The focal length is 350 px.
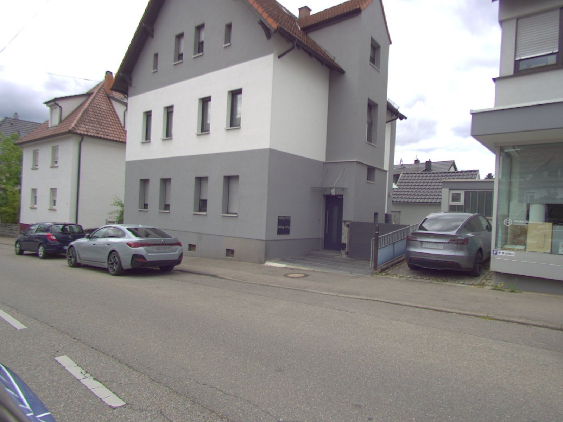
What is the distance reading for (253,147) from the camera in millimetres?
12753

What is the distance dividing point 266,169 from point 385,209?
23.2 ft

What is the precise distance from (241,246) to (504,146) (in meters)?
8.72

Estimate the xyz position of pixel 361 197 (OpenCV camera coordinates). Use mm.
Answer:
(3334, -530, 14532)

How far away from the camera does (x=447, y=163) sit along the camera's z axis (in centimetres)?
4913

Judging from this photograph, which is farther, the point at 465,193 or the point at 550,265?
the point at 465,193

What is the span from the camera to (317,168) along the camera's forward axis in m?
14.7

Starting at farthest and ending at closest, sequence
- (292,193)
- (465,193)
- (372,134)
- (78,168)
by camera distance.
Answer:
(78,168), (372,134), (465,193), (292,193)

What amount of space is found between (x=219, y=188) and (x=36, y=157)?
71.0 feet

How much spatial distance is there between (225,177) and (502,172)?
30.6 feet

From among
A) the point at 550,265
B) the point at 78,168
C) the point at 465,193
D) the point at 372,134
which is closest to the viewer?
the point at 550,265

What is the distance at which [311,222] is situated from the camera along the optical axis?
14407mm

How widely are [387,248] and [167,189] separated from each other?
1016 centimetres

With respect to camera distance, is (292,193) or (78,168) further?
(78,168)

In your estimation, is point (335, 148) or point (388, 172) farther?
point (388, 172)

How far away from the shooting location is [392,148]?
70.5ft

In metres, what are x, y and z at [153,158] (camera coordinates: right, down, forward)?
(-6.03, -2.41, 16.83)

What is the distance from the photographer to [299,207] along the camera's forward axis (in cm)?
1376

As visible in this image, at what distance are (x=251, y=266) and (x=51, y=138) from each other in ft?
66.7

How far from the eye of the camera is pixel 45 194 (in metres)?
25.9

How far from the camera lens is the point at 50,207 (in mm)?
25267

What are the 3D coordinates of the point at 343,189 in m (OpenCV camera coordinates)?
(2.55, -0.87, 14.38)

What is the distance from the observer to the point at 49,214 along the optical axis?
82.4 ft
